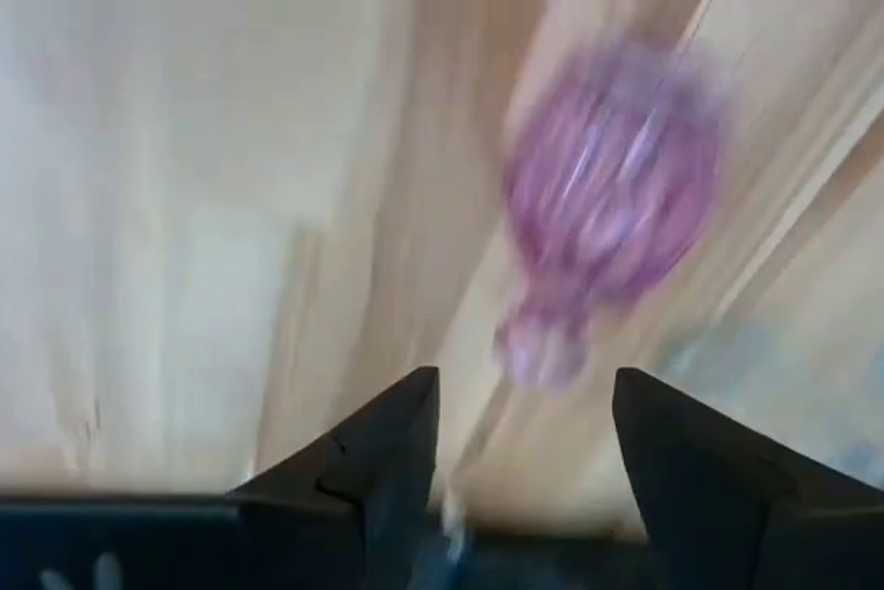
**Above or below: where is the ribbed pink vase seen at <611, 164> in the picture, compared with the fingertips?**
Above

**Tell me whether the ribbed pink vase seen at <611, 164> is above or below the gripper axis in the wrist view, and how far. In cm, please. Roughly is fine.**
Up: 4cm

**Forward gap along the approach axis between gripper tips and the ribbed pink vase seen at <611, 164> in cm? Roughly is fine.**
4cm

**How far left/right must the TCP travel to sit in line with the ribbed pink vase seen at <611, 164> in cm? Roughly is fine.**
Right: 2cm

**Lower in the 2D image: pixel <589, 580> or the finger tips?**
Pixel <589, 580>

